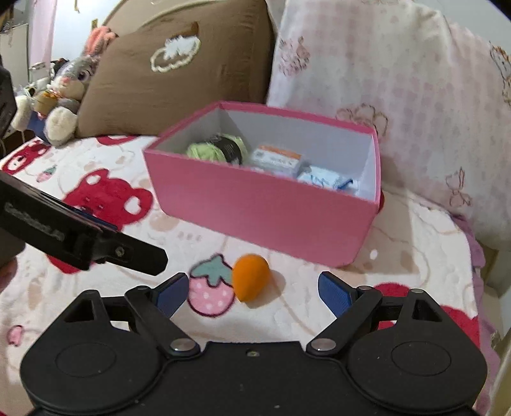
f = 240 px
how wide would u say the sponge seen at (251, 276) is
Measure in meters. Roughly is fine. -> 0.04 meters
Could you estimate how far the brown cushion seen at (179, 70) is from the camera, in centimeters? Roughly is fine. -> 41 centimeters
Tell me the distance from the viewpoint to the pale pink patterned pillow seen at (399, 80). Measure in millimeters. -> 274 millimeters
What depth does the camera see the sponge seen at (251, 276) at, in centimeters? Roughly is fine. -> 23 centimeters
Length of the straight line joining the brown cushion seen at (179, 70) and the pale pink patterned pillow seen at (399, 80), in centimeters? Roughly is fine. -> 42 centimeters
